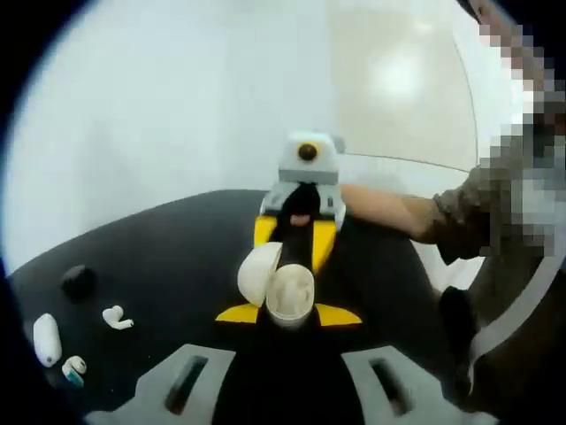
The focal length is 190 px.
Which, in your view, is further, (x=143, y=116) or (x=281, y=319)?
(x=143, y=116)

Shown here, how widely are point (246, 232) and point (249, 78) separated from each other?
70.4 centimetres

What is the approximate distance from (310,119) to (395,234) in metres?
0.518

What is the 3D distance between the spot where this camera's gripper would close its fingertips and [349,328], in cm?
5.9

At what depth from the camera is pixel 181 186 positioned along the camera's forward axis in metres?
0.611

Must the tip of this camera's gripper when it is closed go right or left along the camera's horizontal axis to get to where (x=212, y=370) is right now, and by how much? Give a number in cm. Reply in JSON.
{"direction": "left", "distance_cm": 2.3}

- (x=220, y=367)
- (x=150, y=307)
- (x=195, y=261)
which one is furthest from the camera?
(x=195, y=261)

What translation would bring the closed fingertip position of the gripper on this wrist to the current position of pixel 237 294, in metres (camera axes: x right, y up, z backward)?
(-0.044, -0.019, -0.031)

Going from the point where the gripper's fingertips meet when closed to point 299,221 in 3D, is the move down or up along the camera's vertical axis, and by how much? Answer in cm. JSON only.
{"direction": "up", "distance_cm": 4.5}

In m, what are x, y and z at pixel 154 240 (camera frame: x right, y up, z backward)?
(-0.232, -0.039, -0.261)

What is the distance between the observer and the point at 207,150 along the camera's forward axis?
2.298 feet

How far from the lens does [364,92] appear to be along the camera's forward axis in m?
0.518

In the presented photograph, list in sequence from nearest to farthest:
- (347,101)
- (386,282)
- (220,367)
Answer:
1. (220,367)
2. (386,282)
3. (347,101)

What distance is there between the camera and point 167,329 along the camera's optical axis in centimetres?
10.2

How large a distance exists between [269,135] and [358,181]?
1.256 feet

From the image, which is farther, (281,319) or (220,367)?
(281,319)

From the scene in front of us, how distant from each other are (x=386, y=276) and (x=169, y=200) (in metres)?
0.669

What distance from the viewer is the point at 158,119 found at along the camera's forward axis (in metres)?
0.453

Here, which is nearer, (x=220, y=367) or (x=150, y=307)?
(x=220, y=367)

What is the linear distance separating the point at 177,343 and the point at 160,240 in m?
0.223

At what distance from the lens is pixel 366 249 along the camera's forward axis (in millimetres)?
239

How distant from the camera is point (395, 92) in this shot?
0.476 meters

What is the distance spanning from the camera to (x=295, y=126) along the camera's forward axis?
64.0 cm

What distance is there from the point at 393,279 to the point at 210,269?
0.202m

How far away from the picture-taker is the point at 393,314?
0.121 m

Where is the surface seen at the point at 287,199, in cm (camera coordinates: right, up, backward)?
(-0.1, 2.1, -21.6)

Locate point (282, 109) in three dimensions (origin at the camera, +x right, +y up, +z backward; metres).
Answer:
(-0.024, 0.417, -0.633)
